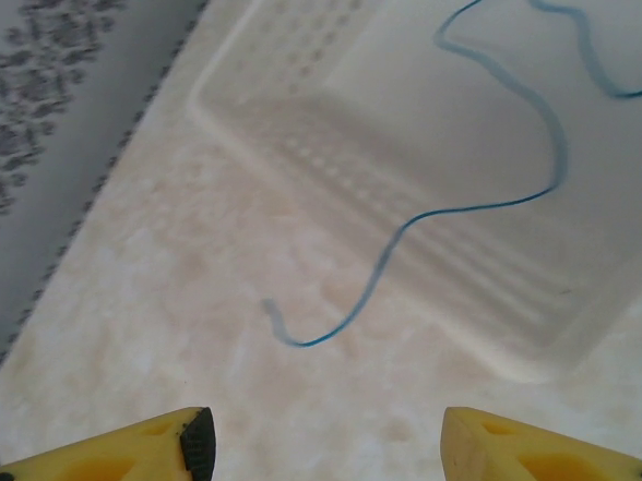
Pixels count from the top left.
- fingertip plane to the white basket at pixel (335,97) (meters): 0.269
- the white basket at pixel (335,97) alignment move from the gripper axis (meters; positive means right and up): 0.009, 0.047
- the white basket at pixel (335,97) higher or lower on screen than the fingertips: higher
